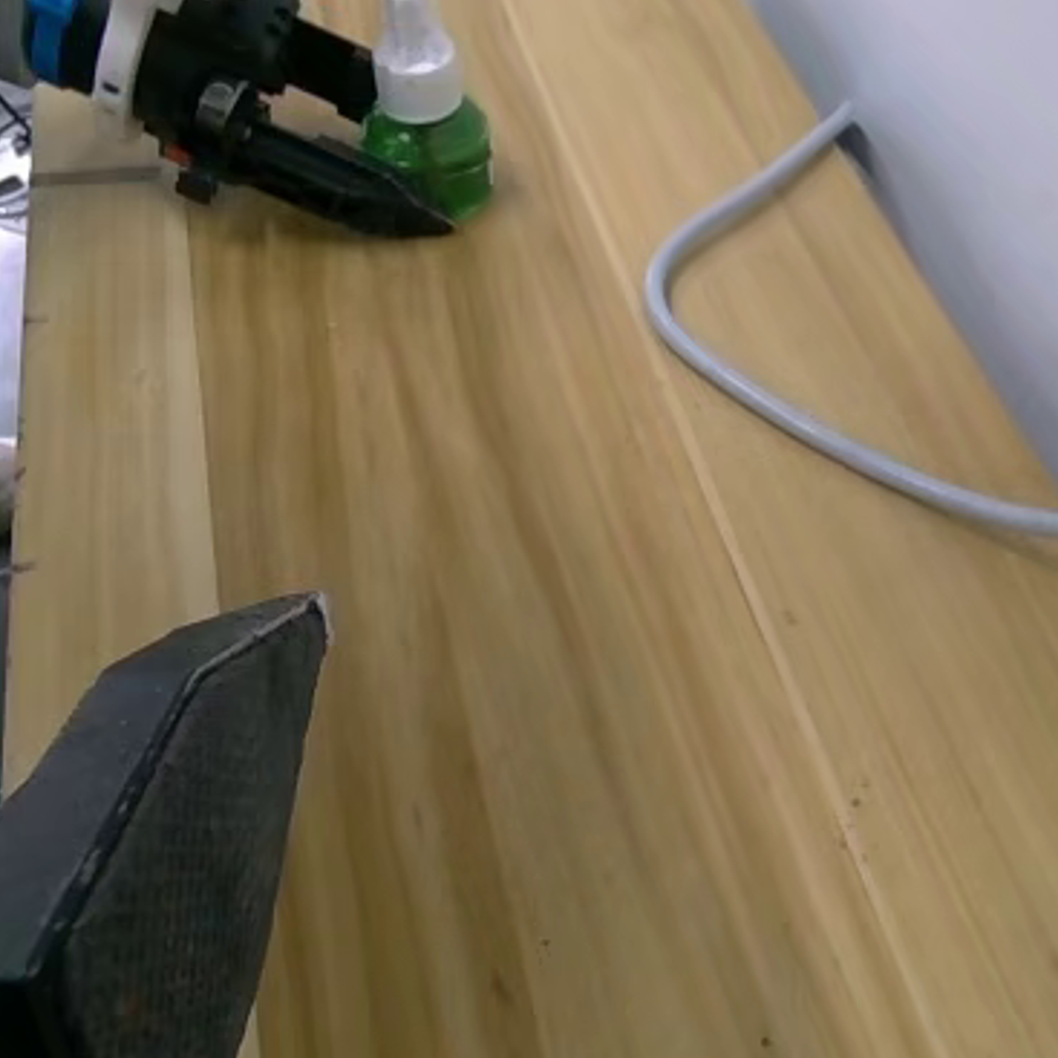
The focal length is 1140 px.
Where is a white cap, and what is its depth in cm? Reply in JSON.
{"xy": [416, 59], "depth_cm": 36.7}
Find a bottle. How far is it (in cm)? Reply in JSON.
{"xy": [425, 131], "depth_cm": 38.3}
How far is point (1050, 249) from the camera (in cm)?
36.9
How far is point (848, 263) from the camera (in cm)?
40.1
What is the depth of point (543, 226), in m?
0.41
